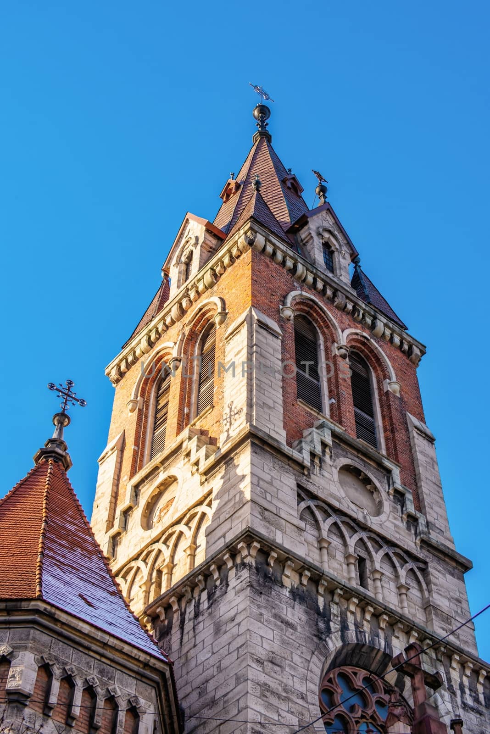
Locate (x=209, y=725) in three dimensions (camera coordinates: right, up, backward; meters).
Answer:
(-0.55, -5.58, -18.48)

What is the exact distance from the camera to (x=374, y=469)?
25.3m

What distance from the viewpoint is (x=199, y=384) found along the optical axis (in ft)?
89.1

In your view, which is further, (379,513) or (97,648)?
(379,513)

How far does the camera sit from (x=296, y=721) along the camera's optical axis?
723 inches

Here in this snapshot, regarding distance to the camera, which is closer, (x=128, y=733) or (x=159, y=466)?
(x=128, y=733)

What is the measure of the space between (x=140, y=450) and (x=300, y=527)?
688 centimetres

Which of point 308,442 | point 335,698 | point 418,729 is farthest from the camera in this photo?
point 308,442

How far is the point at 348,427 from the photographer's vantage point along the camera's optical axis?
2591cm

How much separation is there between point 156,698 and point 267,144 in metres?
24.8

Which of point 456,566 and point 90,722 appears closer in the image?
point 90,722

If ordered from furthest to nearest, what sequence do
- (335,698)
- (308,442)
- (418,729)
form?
(308,442) → (335,698) → (418,729)

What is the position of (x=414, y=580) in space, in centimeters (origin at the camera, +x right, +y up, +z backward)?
(337, -423, -2350)

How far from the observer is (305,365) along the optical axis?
26750 mm

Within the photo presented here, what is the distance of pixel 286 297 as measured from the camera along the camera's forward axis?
2750cm

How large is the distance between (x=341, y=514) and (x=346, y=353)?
5.88 m

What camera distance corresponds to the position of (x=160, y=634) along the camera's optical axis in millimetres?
21516

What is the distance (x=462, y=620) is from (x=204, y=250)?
12357 millimetres

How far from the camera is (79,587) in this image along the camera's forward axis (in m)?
18.7

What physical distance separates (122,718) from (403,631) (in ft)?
23.1

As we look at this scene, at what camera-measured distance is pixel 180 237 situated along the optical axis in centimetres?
3331

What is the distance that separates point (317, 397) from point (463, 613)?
5.67m

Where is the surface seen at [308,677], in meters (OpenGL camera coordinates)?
(1.02, -5.03, -19.23)
